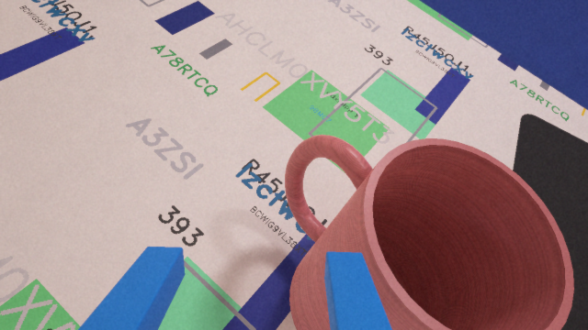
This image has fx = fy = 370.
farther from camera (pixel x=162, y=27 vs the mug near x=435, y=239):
pixel x=162, y=27
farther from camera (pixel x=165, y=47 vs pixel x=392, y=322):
pixel x=165, y=47
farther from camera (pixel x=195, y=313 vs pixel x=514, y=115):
pixel x=514, y=115
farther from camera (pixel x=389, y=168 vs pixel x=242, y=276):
pixel x=242, y=276
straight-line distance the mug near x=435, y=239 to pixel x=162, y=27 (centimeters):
26
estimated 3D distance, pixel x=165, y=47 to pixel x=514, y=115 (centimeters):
31
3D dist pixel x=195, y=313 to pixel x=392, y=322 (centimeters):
12
